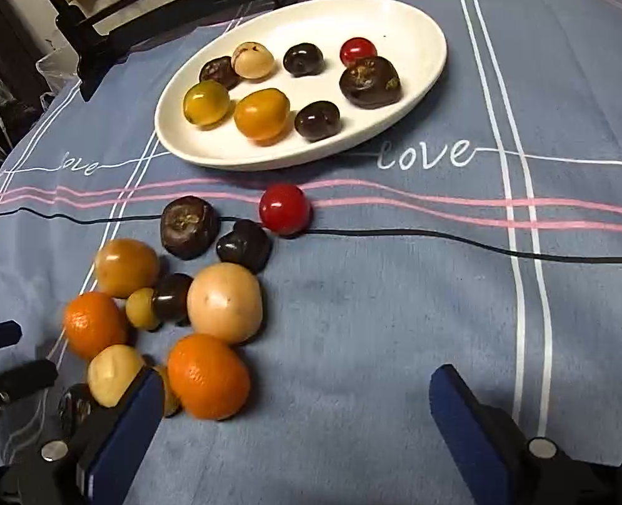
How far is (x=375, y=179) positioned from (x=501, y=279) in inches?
4.04

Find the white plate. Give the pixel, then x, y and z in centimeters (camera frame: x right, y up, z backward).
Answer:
(421, 19), at (9.7, 20.5, -28.3)

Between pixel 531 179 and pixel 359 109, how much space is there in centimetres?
13.7

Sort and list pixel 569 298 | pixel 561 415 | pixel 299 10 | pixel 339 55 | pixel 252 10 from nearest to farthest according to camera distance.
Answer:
pixel 561 415 → pixel 569 298 → pixel 339 55 → pixel 299 10 → pixel 252 10

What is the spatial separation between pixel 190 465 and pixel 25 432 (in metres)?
0.160

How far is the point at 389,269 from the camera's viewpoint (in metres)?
0.202

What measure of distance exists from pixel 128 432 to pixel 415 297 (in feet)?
0.487

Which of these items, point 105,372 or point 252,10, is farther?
point 252,10

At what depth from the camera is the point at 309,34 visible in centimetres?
35.7

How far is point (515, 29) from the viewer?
271 millimetres

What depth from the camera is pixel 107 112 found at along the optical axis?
0.429m

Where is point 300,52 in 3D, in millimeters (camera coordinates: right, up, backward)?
(-8, 174, -302)

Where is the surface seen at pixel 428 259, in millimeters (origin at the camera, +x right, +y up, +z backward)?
(61, -3, -192)

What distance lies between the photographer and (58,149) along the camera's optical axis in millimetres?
426

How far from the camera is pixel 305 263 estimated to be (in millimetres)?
223

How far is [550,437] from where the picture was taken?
129mm

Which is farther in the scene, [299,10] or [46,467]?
[299,10]

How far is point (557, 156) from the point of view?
0.653 feet
